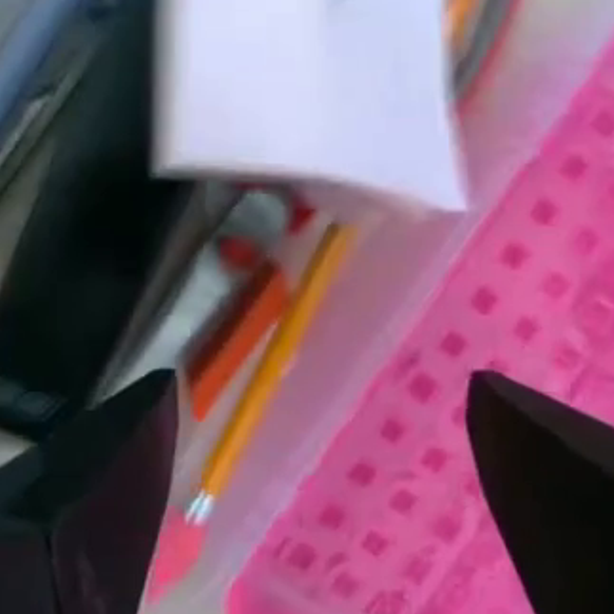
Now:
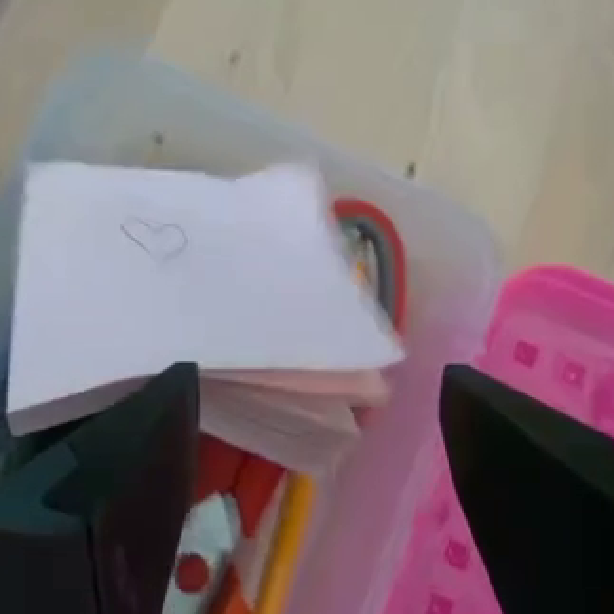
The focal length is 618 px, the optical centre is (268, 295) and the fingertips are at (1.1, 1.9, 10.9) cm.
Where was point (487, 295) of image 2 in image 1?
[600, 38]
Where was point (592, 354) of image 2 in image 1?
out of view
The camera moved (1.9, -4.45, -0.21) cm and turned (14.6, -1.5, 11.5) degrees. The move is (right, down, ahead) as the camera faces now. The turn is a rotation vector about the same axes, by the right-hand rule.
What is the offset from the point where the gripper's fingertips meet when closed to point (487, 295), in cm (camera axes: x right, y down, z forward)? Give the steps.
Match in image 1: (600, 38)
Lens distortion: small
Without the rotation = (600, 38) rotated by (-14.6, 1.5, -11.5) degrees = (554, 149)
Parallax in y = 149 - 295 = -146 px
Pixels from centre = 149 - 295 = -146 px
Depth = (focal length * move down - pixels from centre * move ahead) / parallax = (618 * (-4.45) - (-146) * (-0.21)) / (-146) = (-2750.1 - 30.66) / (-146) = -2780.76 / (-146) = 19.0 cm
Right of the camera = (x - centre x) * depth / focal length = (487 - 268) * 19.0 / 618 = 6.7 cm
Down from the camera = (y - centre y) * depth / focal length = (295 - 295) * 19.0 / 618 = 0.0 cm
From the fingertips = (right, down, depth) - fingertips = (6.7, 0.0, 19.0) - (1.1, 1.9, 10.9) = (5.6, -1.9, 8.1) cm
Would closing now pinch that exact spot? no
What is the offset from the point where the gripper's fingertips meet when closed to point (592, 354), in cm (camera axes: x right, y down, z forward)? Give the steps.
Match in image 1: out of view, so can't triangulate
Depth by eye: about 20.1 cm
Right of the camera = (x - centre x) * depth / focal length = (592 - 268) * 20.1 / 618 = 10.5 cm
Down from the camera = (y - centre y) * depth / focal length = (354 - 295) * 20.1 / 618 = 1.9 cm
From the fingertips = (right, down, depth) - fingertips = (10.5, 1.9, 20.1) - (1.1, 1.9, 10.9) = (9.4, 0.0, 9.2) cm
Would closing now pinch that exact spot? no
